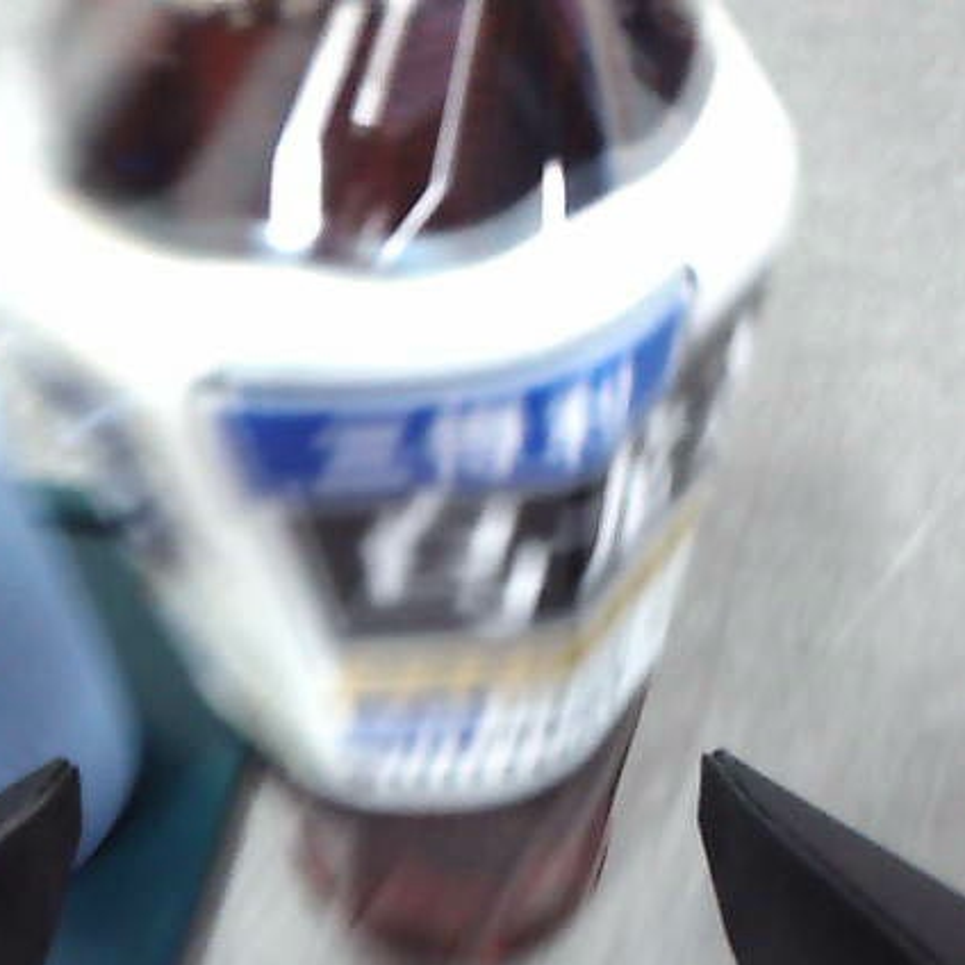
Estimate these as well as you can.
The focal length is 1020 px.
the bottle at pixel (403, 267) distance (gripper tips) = 77 millimeters
